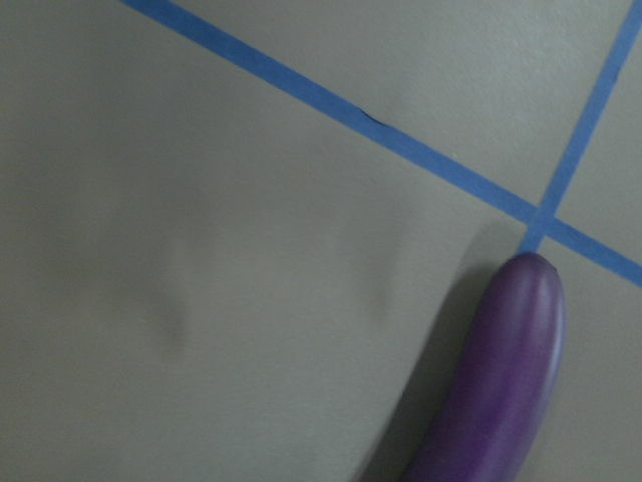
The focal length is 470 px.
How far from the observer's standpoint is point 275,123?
209 millimetres

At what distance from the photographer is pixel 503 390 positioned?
0.699 ft

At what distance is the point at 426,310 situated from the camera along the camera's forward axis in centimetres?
22.9

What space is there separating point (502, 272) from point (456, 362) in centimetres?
5.0

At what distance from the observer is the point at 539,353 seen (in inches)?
8.36

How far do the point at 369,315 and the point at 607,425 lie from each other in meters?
0.149

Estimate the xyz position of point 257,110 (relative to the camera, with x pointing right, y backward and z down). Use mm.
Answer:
(-28, -207, -59)

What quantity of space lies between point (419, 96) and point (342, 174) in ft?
0.169

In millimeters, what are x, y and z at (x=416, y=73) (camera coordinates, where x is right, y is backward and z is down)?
(45, -217, -79)

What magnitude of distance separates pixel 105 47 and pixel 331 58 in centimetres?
9.6

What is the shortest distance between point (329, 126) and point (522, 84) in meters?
0.098

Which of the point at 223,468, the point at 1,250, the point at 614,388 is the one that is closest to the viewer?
the point at 1,250

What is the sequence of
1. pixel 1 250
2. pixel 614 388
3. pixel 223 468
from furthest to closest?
1. pixel 614 388
2. pixel 223 468
3. pixel 1 250

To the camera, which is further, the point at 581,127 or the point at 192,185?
the point at 581,127

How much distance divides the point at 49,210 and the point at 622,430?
12.12 inches

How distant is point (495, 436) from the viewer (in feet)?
0.698

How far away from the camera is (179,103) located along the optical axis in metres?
0.202

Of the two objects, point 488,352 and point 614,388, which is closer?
point 488,352

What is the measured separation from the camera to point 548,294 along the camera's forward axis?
0.216 meters

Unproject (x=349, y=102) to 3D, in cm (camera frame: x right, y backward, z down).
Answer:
(1.3, -21.3, -6.4)

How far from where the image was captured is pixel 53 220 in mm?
198

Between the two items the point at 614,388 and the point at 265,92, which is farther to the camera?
the point at 614,388

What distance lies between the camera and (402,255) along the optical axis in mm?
225
